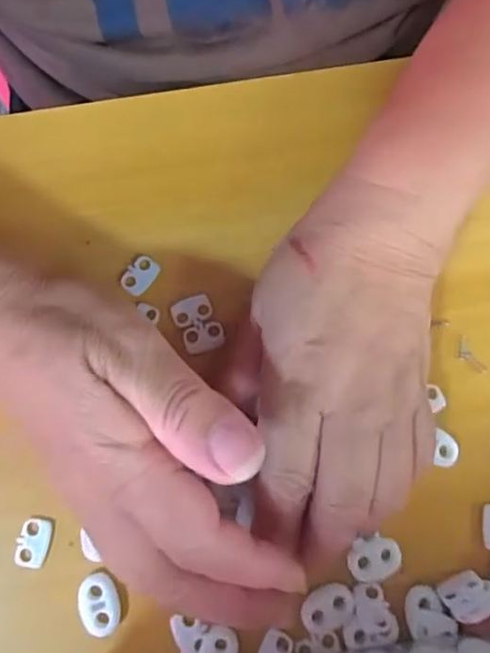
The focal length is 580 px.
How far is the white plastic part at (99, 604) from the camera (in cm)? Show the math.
Edges: (99, 570), (99, 638)
Actual size ~ 2.7 cm
Size in the image = 638 - 570 = 68 px
Depth = focal length * actual size / size in the image = 580 * 2.7 / 68 = 23.0 cm
